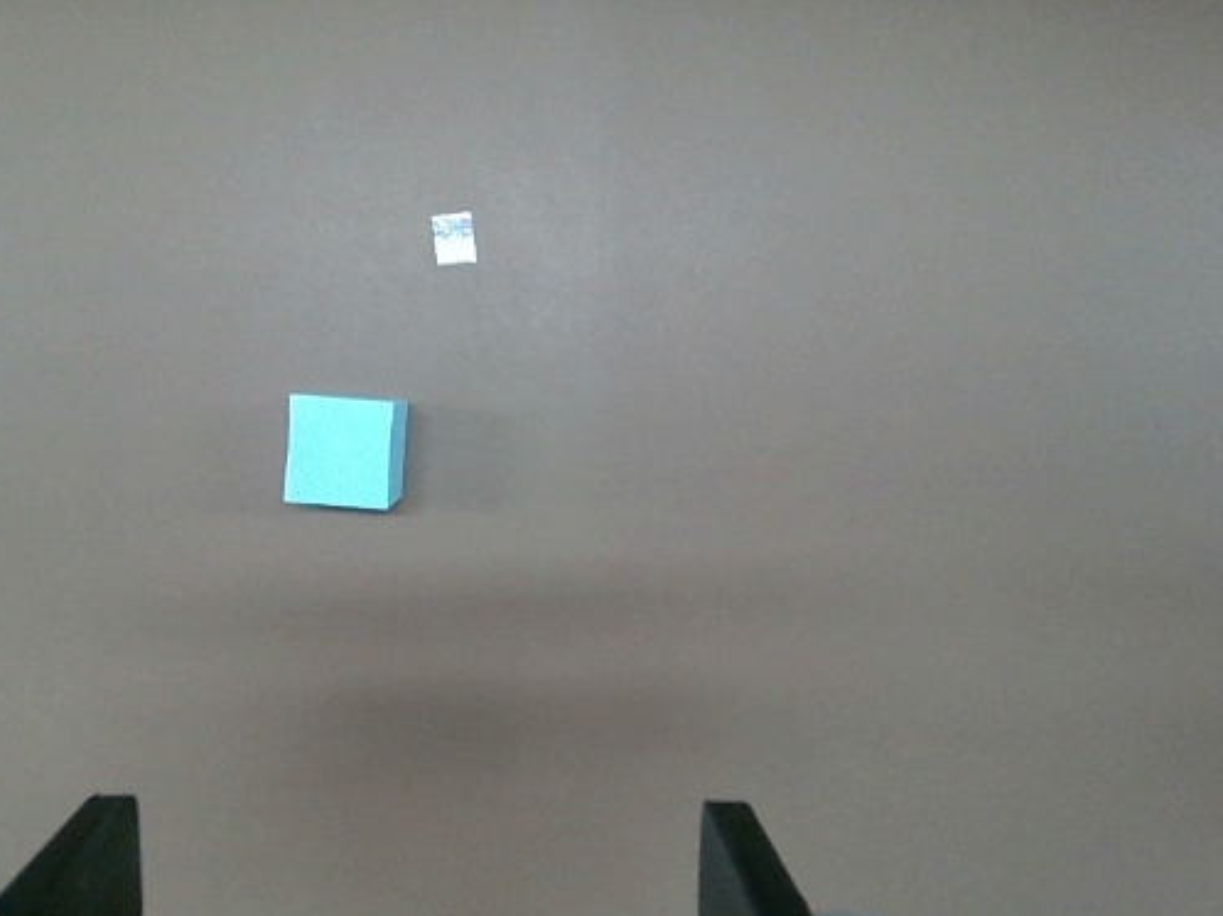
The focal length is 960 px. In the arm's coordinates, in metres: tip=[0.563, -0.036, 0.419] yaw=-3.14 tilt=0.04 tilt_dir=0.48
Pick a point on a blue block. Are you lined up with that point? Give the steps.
Blue block: at (347, 438)
Going straight down, the gripper lands at: (493, 486)
Offset right in the image: about -0.079 m
Offset up in the image: about 0.036 m
Image right, in the arm's axes = (cos(yaw), sin(yaw)) = (cos(-3.14), sin(-3.14)) = (-1.000, -0.002)
Image up, in the arm's axes = (-sin(yaw), cos(yaw)) = (0.002, -1.000)
Move = offset right * image right + offset up * image up = -0.079 * (-1.000, -0.002) + 0.036 * (0.002, -1.000) = (0.079, -0.036) m
Target = tip + move = (0.563, -0.036) + (0.079, -0.036) = (0.642, -0.072) m
Distance to move = sqrt(0.079^2 + (-0.036)^2) = 0.087 m
Lined up (within 0.02 m)? 0.087 >= 0.02, so no
